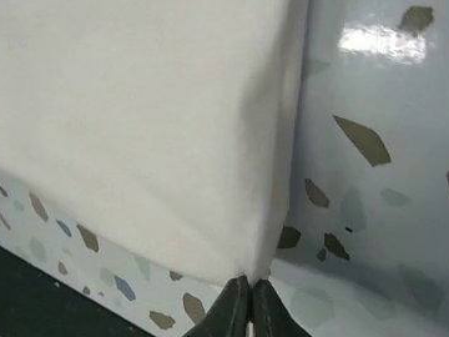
fingertip plane to the white cloth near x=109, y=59 (meters) ... 0.065
left or right from the fingertips to the white cloth ... left
